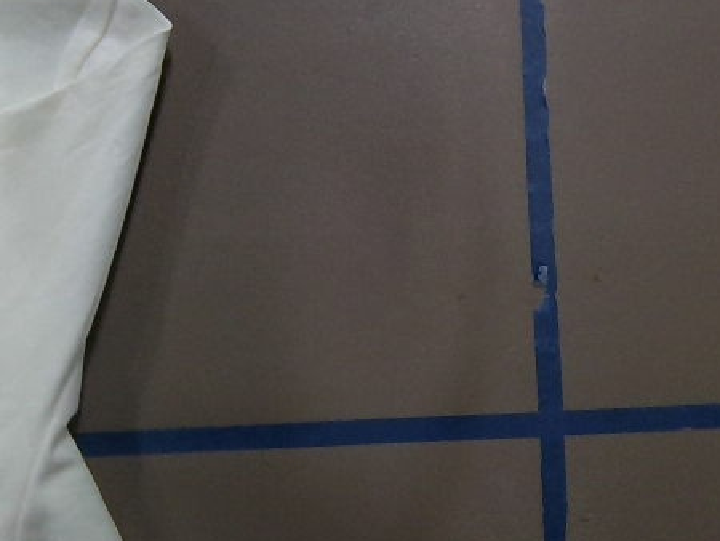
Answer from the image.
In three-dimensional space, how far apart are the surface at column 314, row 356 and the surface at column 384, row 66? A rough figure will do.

12 centimetres

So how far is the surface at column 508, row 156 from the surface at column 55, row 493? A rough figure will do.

22 centimetres

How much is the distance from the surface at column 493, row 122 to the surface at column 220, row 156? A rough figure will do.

11 centimetres

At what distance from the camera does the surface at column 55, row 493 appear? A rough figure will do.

29 centimetres

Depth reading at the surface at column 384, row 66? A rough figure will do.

30 centimetres

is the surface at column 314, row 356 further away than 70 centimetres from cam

No

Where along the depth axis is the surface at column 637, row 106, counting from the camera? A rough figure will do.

30 centimetres

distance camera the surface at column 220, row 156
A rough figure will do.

30 centimetres

